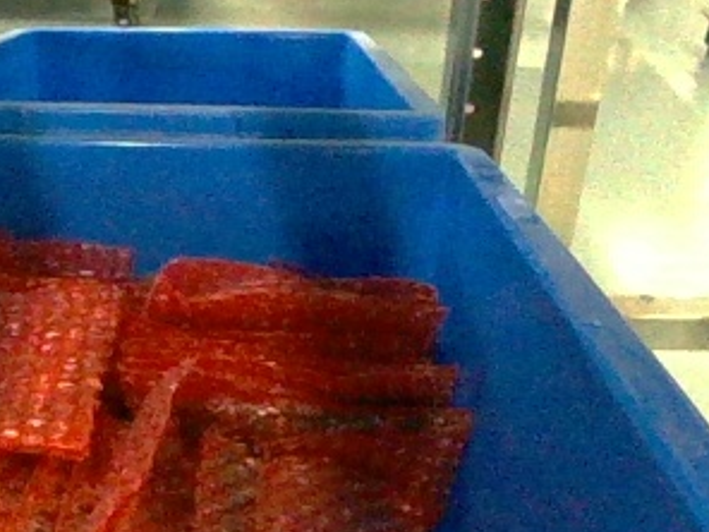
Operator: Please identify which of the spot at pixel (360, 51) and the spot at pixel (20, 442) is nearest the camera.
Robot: Between the spot at pixel (360, 51) and the spot at pixel (20, 442), the one that comes first in depth is the spot at pixel (20, 442).
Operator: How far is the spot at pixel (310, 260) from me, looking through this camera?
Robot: In this image, the depth of the spot at pixel (310, 260) is roughly 0.527 m.
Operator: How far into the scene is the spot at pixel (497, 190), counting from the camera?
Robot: The spot at pixel (497, 190) lies at roughly 0.446 m from the camera.
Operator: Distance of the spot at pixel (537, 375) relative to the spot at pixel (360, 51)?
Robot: The distance of the spot at pixel (360, 51) from the spot at pixel (537, 375) is about 0.574 m.
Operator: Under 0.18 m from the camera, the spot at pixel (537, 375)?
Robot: No
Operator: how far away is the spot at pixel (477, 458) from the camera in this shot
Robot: Seen from the camera, the spot at pixel (477, 458) lies at a depth of 0.381 m.
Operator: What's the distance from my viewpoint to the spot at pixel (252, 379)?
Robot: The estimated depth of the spot at pixel (252, 379) from the camera is 0.410 m.
